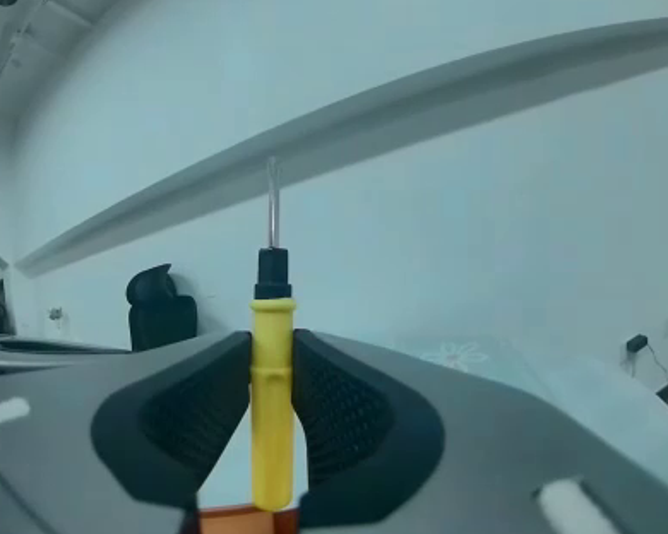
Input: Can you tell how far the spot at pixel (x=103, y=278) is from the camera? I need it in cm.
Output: About 118.5 centimeters.
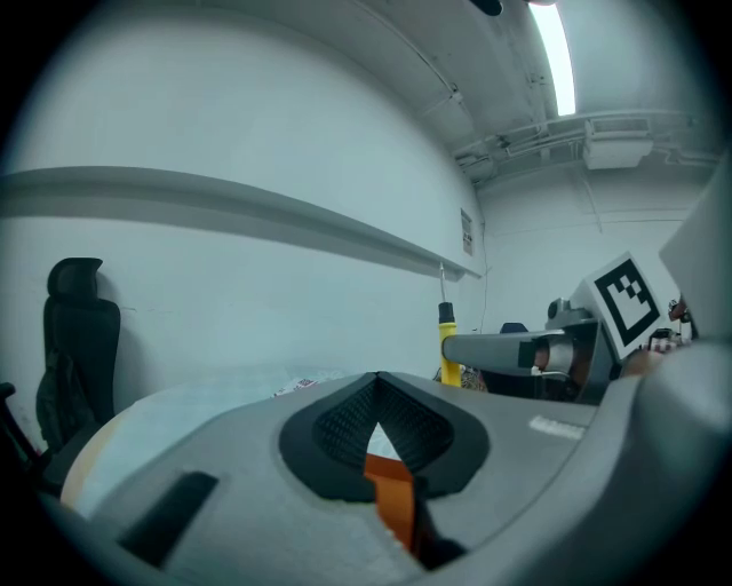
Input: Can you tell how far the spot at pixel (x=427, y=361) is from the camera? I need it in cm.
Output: About 156.8 centimeters.
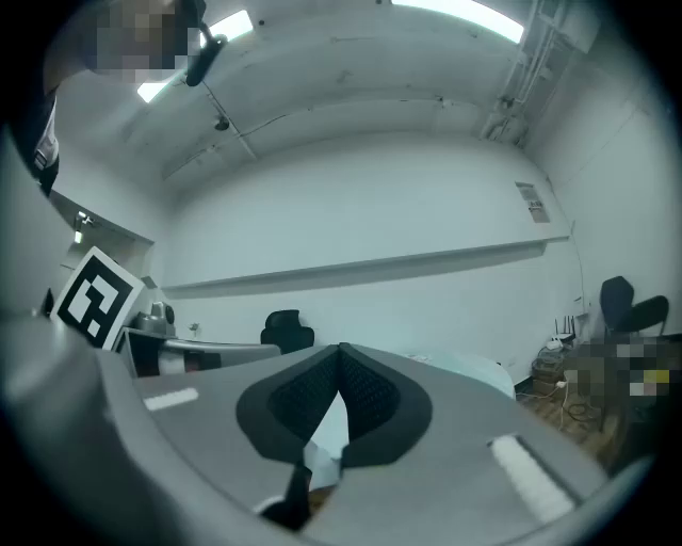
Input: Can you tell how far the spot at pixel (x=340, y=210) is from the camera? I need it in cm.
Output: About 139.5 centimeters.
